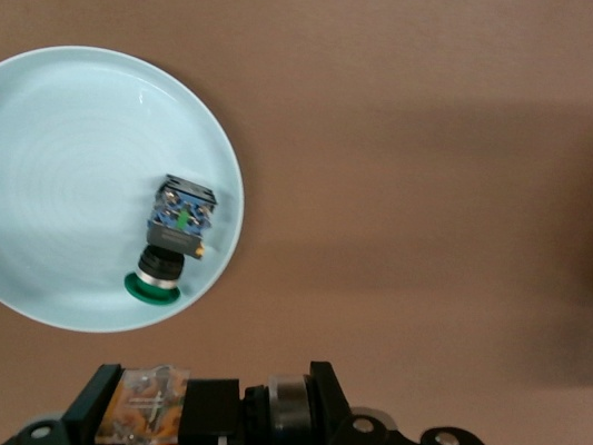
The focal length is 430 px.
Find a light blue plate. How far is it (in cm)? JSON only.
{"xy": [56, 148], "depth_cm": 27.0}
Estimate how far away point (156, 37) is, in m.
0.253
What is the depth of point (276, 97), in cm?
27.4
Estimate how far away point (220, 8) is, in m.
0.251
